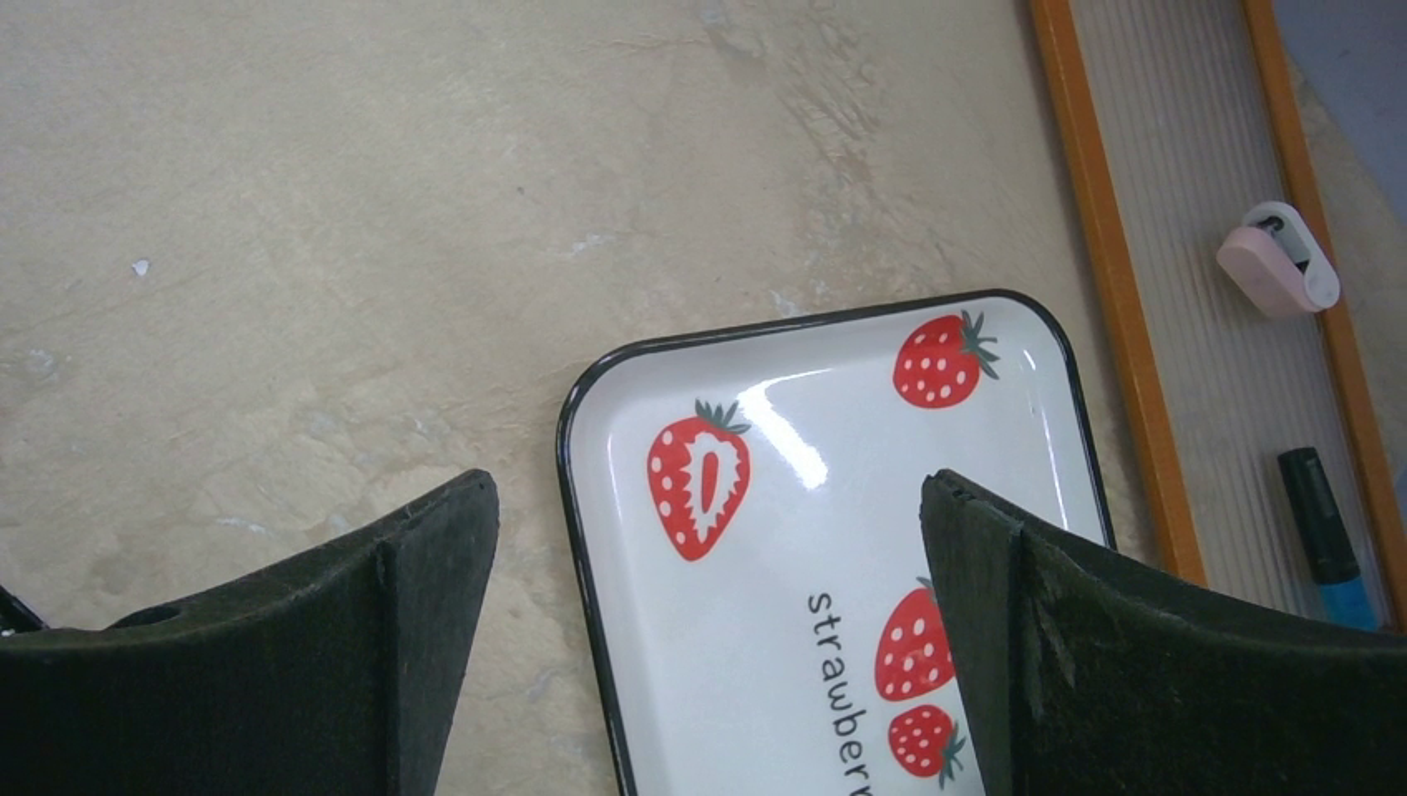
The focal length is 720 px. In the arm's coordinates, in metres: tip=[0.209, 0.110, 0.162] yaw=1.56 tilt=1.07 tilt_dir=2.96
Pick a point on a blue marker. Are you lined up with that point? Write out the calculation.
Blue marker: at (1336, 572)
Where the gripper would land if lowered straight down: (600, 499)
Error right in the image ≈ 0.400 m
Error up in the image ≈ -0.039 m
Image right, in the arm's axes = (cos(yaw), sin(yaw)) = (cos(1.56), sin(1.56)) = (0.011, 1.000)
Image up, in the arm's axes = (-sin(yaw), cos(yaw)) = (-1.000, 0.011)
Move = error right · image right + error up · image up = 0.400 · (0.011, 1.000) + (-0.039) · (-1.000, 0.011) = (0.043, 0.400) m
Target = tip + move = (0.209, 0.110) + (0.043, 0.400) = (0.252, 0.510) m
Distance to move = √(0.043² + 0.400²) = 0.402 m
Lined up (within 0.02 m)? 0.402 ≥ 0.02, so no
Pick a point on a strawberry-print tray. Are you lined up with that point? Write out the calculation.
Strawberry-print tray: at (754, 438)
Where the gripper would land if lowered straight down: (600, 499)
Error right in the image ≈ 0.068 m
Error up in the image ≈ 0.028 m
Image right, in the arm's axes = (cos(yaw), sin(yaw)) = (cos(1.56), sin(1.56)) = (0.011, 1.000)
Image up, in the arm's axes = (-sin(yaw), cos(yaw)) = (-1.000, 0.011)
Move = error right · image right + error up · image up = 0.068 · (0.011, 1.000) + 0.028 · (-1.000, 0.011) = (-0.027, 0.068) m
Target = tip + move = (0.209, 0.110) + (-0.027, 0.068) = (0.182, 0.178) m
Distance to move = √((-0.027)² + 0.068²) = 0.073 m
Lined up (within 0.02 m)? 0.073 ≥ 0.02, so no
